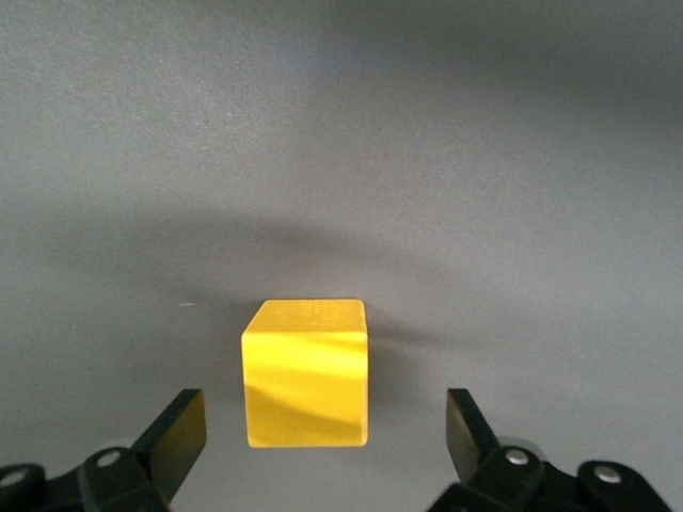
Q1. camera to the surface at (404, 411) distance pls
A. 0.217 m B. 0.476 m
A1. A

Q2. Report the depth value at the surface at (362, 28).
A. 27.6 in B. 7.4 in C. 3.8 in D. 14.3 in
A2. B

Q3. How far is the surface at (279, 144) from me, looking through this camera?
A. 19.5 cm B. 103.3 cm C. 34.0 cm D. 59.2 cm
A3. A

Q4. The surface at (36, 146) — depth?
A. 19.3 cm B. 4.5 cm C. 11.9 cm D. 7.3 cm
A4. A

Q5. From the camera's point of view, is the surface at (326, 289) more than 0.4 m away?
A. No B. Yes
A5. A

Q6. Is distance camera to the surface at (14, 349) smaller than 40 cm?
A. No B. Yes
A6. B

